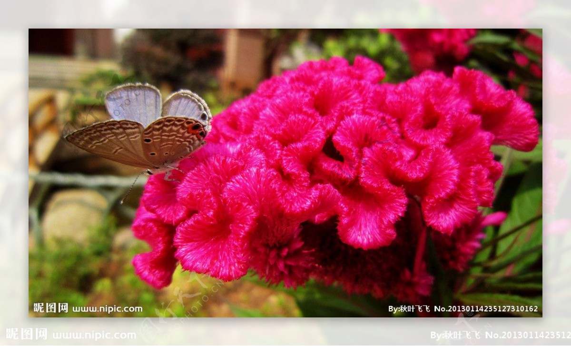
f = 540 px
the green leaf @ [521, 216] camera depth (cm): 13.1
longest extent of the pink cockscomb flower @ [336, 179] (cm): 7.6
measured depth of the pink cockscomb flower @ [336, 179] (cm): 9.8
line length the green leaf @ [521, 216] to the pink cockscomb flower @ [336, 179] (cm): 5.9
